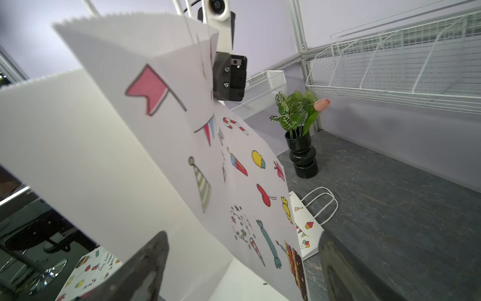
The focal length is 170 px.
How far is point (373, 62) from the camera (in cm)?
52.7
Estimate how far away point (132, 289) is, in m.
0.07
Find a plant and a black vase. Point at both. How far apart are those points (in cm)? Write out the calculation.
Plant: pixel (298, 112), depth ~ 56.4 cm
Black vase: pixel (303, 151), depth ~ 63.3 cm
Gap in the image plane ~ 13.0 cm
Depth gap = 63.3 - 56.4 = 6.9 cm
Total distance = sqrt(gap in the image plane**2 + depth gap**2) = sqrt(13.0**2 + 6.9**2) = 14.7 cm
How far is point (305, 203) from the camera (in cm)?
58.9
